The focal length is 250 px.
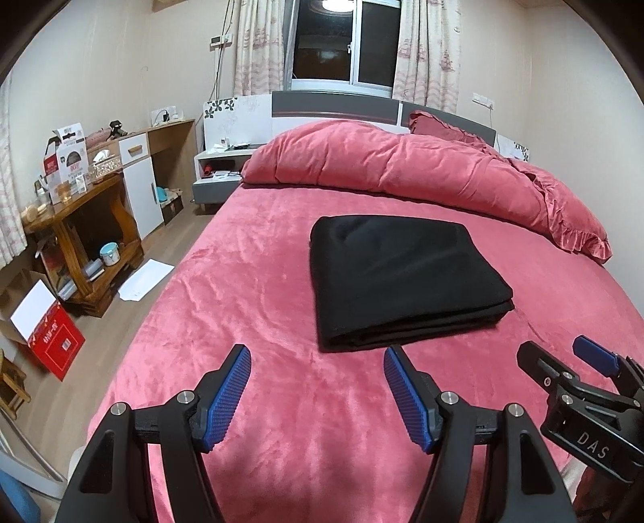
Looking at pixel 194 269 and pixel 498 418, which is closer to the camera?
pixel 498 418

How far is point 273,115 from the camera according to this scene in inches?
60.24

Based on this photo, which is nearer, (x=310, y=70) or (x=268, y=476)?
(x=268, y=476)

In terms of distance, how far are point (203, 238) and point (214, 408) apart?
519 mm

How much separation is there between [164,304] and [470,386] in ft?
1.553

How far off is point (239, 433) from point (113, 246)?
1.221 m

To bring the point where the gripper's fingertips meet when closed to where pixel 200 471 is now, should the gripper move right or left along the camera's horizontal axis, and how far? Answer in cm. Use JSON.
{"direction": "left", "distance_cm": 3.0}

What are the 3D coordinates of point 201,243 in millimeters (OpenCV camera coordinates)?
(-254, -82, 502)

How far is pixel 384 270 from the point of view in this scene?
32.9 centimetres

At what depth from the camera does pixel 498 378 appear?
0.258 m

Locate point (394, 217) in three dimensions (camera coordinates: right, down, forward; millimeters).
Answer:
(139, -112, 417)

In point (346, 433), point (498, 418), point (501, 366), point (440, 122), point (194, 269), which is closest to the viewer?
point (498, 418)

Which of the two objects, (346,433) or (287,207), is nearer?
(346,433)

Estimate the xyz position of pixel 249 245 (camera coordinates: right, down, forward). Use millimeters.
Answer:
(-133, -71, 479)

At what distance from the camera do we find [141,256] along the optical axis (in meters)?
1.205

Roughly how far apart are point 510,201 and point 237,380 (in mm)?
958

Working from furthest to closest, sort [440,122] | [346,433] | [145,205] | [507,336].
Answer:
[440,122], [145,205], [507,336], [346,433]

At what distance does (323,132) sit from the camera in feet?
2.234

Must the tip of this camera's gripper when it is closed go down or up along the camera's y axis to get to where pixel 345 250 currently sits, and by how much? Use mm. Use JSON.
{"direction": "up", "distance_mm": 79}

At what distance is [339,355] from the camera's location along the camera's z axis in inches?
11.66

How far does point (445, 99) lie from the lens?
1.425m

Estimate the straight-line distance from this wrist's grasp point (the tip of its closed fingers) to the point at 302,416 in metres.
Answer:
0.149

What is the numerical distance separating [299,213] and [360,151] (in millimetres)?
286

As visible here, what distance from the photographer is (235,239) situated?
0.499m

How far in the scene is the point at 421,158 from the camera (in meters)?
0.651

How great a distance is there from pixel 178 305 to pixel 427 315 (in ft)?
1.190

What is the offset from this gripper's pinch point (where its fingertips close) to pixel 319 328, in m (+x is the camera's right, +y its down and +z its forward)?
(0.004, 0.023, 0.166)
